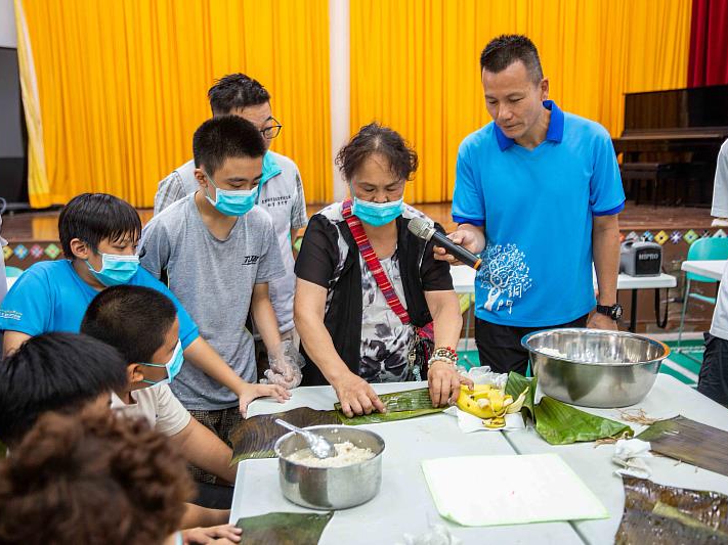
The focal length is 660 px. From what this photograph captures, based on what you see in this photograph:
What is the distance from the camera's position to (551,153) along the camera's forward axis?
2050 millimetres

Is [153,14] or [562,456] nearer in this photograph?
[562,456]

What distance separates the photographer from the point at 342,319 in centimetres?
186

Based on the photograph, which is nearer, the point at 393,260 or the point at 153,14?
the point at 393,260

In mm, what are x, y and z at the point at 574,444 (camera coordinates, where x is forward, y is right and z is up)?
(1402, 448, -365)

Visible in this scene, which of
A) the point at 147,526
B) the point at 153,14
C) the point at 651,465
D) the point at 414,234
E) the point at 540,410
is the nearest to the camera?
the point at 147,526

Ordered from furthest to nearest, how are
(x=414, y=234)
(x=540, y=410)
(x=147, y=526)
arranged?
1. (x=414, y=234)
2. (x=540, y=410)
3. (x=147, y=526)

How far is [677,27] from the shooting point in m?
7.82

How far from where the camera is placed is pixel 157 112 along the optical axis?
7.01 m

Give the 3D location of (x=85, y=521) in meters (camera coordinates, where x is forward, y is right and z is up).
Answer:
(0.66, -0.28, -0.25)

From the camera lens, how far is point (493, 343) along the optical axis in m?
2.17

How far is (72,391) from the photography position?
1.11 meters

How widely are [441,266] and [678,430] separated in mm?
740

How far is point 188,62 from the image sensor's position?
22.9ft

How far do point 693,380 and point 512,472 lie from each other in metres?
3.28

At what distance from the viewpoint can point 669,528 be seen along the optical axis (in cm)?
108

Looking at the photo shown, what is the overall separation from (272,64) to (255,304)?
5518 mm

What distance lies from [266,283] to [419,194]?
18.9 feet

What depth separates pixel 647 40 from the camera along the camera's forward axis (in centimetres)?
783

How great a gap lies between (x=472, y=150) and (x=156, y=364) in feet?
4.01

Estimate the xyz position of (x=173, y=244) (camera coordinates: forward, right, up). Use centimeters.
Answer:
(196, -57, 8)

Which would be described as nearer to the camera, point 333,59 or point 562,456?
point 562,456

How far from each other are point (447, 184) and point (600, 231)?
575cm
